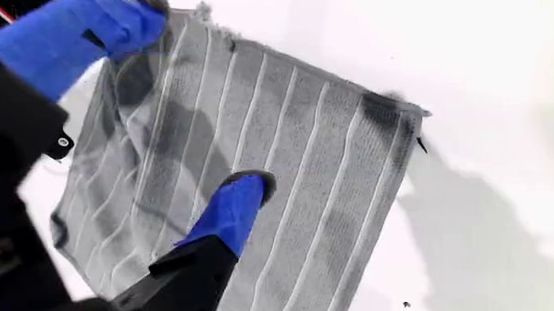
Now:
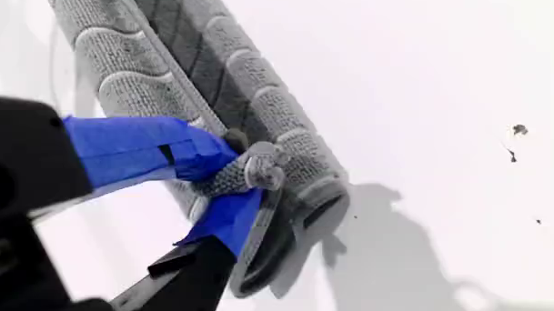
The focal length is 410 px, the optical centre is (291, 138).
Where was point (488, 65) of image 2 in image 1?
[411, 289]
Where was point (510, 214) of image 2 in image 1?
out of view
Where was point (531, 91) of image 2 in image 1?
[441, 304]
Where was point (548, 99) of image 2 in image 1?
[452, 308]
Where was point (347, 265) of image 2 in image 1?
out of view
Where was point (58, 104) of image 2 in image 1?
out of view
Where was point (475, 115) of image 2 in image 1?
out of view
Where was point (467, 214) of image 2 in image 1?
out of view
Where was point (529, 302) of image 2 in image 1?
out of view
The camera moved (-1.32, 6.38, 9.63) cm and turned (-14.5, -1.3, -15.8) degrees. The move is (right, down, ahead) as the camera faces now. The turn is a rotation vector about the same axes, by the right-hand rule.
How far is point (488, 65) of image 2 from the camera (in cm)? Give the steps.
In image 1: (411, 289)
Lens distortion: small
Without the rotation = (411, 289) rotated by (14.5, 1.3, 15.8) degrees = (384, 207)
Disparity in y = 207 - 65 = 142 px
Pixels from centre = 207 - 138 = 69 px
Depth = (focal length · move down - pixels from centre · move ahead) / disparity = (410 · 6.38 - 69 · 9.63) / 142 = (2615.8 - 664.47) / 142 = 1951.33 / 142 = 13.7 cm
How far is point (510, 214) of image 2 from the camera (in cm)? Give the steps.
In image 1: out of view, so can't triangulate
Depth by eye ≈ 13.8 cm
